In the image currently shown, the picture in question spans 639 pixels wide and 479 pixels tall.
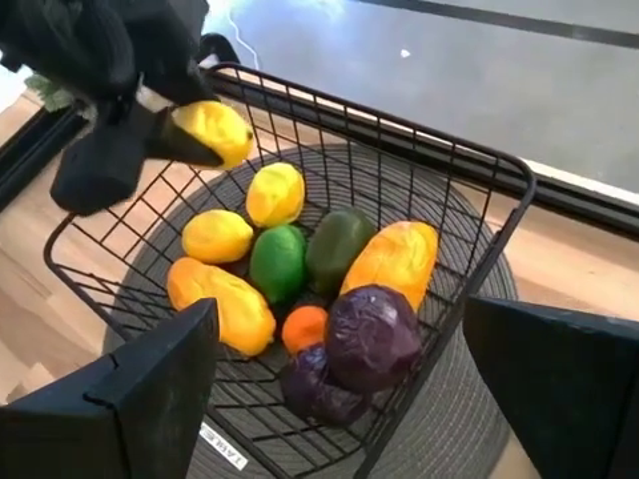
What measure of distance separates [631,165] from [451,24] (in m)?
0.902

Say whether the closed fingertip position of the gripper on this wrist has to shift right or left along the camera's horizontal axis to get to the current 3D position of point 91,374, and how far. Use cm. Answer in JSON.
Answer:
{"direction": "left", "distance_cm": 4.2}

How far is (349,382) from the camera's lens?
25.8 cm

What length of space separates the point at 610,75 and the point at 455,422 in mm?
1626

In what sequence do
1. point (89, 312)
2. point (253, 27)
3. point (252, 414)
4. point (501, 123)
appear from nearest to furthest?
point (252, 414) → point (89, 312) → point (501, 123) → point (253, 27)

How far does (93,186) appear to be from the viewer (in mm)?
263

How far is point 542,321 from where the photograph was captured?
0.081m

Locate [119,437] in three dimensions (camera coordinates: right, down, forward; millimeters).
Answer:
(-28, 27, 58)

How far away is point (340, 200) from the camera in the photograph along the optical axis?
1.407ft

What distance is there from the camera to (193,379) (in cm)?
8.6

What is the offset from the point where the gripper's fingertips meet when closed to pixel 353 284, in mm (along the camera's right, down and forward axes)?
(18, 14, 214)

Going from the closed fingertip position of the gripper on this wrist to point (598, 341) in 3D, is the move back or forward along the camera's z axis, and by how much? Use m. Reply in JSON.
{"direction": "back", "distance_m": 0.040}

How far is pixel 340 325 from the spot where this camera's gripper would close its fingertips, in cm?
14.9

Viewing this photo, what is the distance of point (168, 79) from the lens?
11.70 inches

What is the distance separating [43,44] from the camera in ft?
0.790

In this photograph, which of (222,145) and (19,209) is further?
(19,209)

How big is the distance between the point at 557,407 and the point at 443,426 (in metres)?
0.265

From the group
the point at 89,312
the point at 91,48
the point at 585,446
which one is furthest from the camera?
the point at 89,312

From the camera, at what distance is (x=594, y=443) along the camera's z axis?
6.9cm

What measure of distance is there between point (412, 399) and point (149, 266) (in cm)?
31.9

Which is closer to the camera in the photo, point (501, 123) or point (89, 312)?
point (89, 312)

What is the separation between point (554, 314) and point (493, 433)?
264 mm

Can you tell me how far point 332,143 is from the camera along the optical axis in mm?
468

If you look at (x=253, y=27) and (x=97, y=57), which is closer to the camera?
(x=97, y=57)

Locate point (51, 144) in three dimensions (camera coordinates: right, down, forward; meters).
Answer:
(-0.356, -0.126, 0.558)

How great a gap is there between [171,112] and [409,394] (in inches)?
9.70

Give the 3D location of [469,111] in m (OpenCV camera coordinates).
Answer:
(0.528, -0.455, 1.548)
